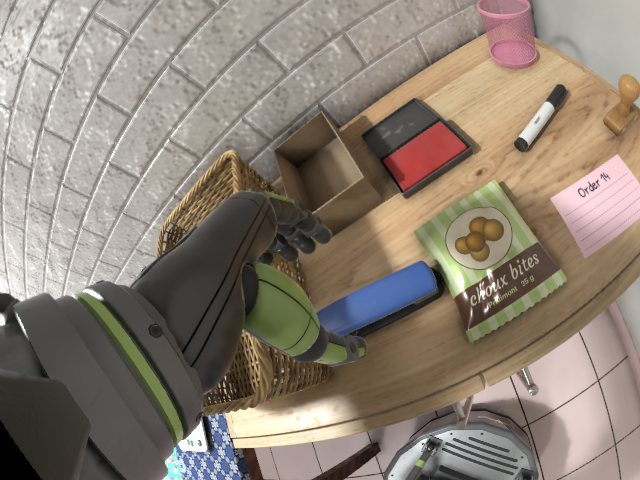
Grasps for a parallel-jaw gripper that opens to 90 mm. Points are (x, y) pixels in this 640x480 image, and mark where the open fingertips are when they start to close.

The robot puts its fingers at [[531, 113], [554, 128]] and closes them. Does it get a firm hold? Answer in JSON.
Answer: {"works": true}

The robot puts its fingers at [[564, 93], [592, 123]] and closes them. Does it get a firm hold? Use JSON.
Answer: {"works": false, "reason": "finger_hits_object"}

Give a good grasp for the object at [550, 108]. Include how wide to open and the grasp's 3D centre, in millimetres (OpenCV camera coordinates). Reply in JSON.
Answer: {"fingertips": [[531, 112], [555, 125]], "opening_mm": 38, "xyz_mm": [282, -153, 224]}

